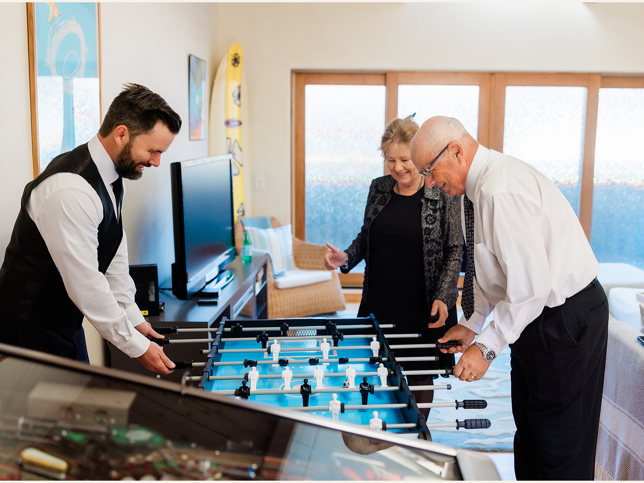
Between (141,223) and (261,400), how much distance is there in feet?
5.70

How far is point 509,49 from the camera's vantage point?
16.6 ft

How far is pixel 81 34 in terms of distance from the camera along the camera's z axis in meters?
2.19

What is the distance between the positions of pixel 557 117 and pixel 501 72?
0.74 meters

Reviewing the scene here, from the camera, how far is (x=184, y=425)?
2.82 ft

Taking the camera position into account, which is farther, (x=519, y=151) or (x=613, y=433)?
(x=519, y=151)

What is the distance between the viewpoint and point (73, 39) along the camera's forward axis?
2.12 metres

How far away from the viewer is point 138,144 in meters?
1.69

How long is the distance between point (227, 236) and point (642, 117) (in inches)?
170

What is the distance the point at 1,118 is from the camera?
5.61 feet

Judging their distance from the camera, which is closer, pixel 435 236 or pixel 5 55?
pixel 5 55

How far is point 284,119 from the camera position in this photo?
5.21 m

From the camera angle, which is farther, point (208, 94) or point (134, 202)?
point (208, 94)

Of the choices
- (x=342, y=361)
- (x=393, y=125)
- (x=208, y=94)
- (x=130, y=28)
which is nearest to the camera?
(x=342, y=361)

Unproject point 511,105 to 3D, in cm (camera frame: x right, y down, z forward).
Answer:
(187, -134, 522)

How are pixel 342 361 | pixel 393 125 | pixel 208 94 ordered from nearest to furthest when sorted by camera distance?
1. pixel 342 361
2. pixel 393 125
3. pixel 208 94

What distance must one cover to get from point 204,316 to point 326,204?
3.15 metres

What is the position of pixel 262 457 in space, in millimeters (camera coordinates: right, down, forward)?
(-95, 347, 854)

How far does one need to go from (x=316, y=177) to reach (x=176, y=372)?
3.26 meters

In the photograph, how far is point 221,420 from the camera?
0.87m

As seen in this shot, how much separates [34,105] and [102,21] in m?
0.74

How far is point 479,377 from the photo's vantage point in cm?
158

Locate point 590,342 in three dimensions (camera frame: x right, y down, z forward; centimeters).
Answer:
(81, 31, 159)
